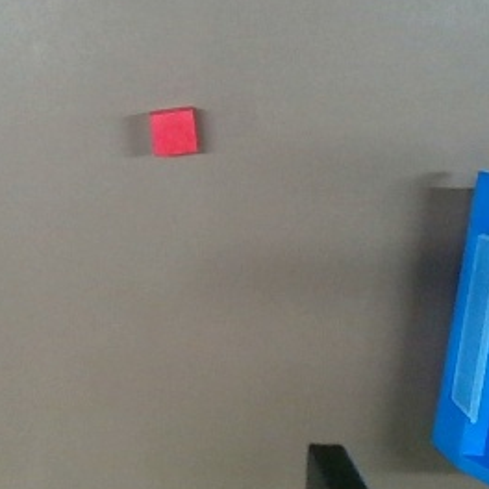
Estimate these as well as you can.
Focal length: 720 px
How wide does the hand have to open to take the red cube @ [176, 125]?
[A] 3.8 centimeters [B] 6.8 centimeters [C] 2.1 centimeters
A

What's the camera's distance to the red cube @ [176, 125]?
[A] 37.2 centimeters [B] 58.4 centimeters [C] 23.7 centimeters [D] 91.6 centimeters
B

